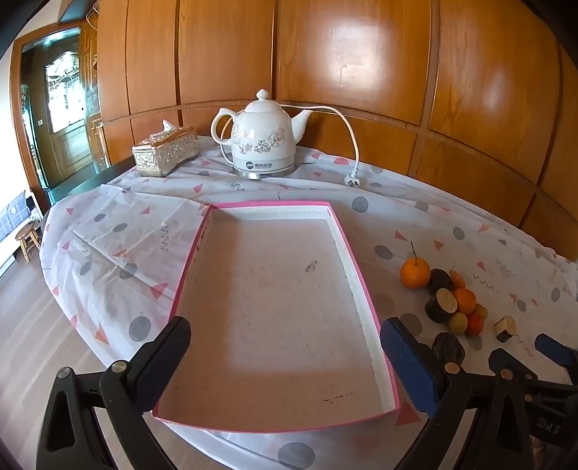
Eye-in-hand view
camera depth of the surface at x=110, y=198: 435 millimetres.
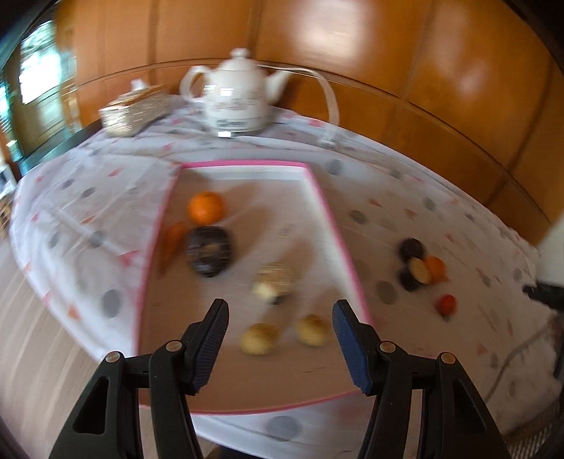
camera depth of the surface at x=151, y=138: 399 millimetres.
